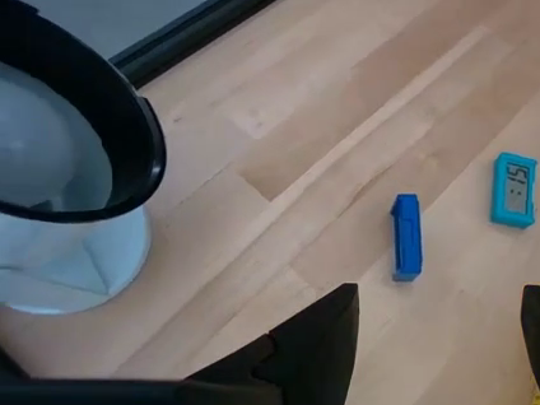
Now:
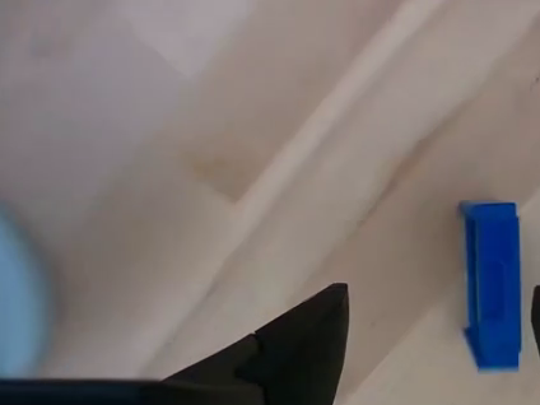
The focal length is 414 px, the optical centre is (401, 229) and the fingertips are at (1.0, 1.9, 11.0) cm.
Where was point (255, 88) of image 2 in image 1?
[290, 147]
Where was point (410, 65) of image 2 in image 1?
[369, 144]
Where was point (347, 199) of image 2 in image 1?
[332, 204]
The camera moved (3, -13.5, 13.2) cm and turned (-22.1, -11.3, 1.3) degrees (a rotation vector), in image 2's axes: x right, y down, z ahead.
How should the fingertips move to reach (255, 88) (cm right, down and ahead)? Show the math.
In image 1: (290, 147)
Lens distortion: small
Without the rotation = (290, 147) rotated by (22.1, 11.3, -1.3) degrees = (360, -34)
Disparity in y = -34 - 88 = -122 px
Pixels from centre = -34 - 229 = -263 px
Depth = (focal length * move down - pixels from centre * move ahead) / disparity = (414 * (-13.5) - (-263) * 13.2) / (-122) = (-5589 - (-3471.6)) / (-122) = -2117.4 / (-122) = 17.4 cm
Right of the camera = (x - centre x) * depth / focal length = (255 - 401) * 17.4 / 414 = -6.1 cm
Down from the camera = (y - centre y) * depth / focal length = (88 - 229) * 17.4 / 414 = -5.9 cm
From the fingertips = (right, down, depth) - fingertips = (-6.1, -5.9, 17.4) - (1.0, 1.9, 11.0) = (-7.1, -7.8, 6.4) cm
Between the fingers? no
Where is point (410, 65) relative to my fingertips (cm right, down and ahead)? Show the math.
In image 1: (369, 144)
Lens distortion: small
Without the rotation = (369, 144) rotated by (22.1, 11.3, -1.3) degrees = (449, -48)
Disparity in y = -48 - 65 = -113 px
Pixels from centre = -48 - 229 = -277 px
Depth = (focal length * move down - pixels from centre * move ahead) / disparity = (414 * (-13.5) - (-277) * 13.2) / (-113) = (-5589 - (-3656.4)) / (-113) = -1932.6 / (-113) = 17.1 cm
Right of the camera = (x - centre x) * depth / focal length = (410 - 401) * 17.1 / 414 = 0.4 cm
Down from the camera = (y - centre y) * depth / focal length = (65 - 229) * 17.1 / 414 = -6.8 cm
From the fingertips = (right, down, depth) - fingertips = (0.4, -6.8, 17.1) - (1.0, 1.9, 11.0) = (-0.6, -8.7, 6.1) cm
Between the fingers? no
